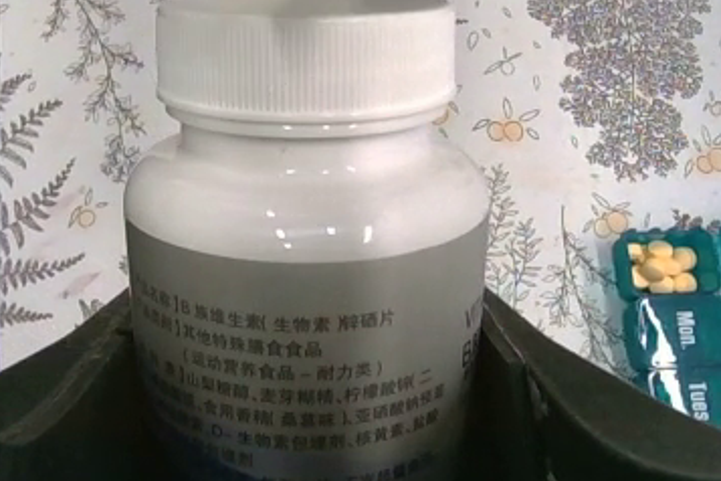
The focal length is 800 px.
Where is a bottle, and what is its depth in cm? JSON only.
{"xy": [305, 223], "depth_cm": 9.0}
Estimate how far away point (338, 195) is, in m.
0.092
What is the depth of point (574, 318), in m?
0.337
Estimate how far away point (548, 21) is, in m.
0.379
